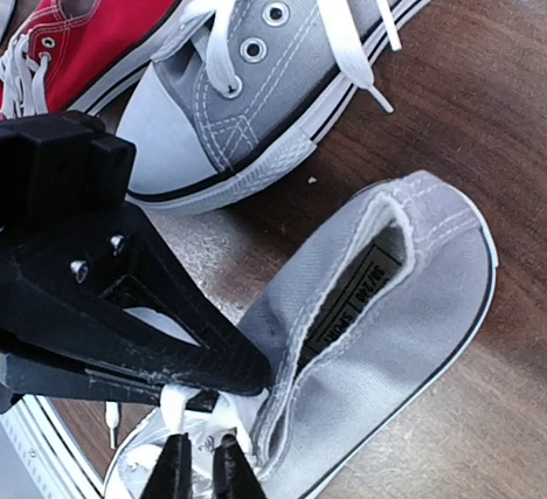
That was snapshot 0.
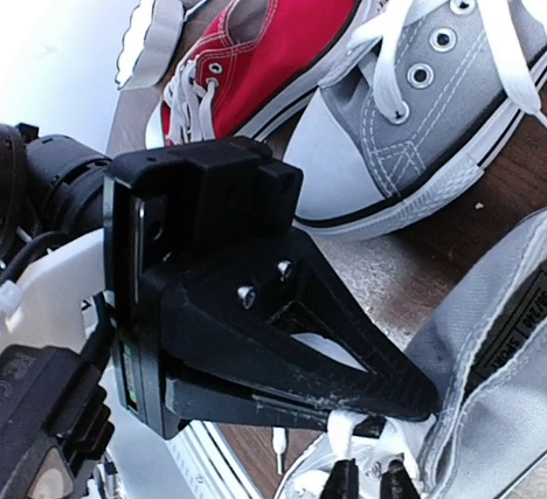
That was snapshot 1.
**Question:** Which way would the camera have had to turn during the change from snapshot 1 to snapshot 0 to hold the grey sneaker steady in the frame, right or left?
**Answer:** left

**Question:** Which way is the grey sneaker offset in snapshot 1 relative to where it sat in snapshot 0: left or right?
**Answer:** right

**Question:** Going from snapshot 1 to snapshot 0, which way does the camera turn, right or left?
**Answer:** right

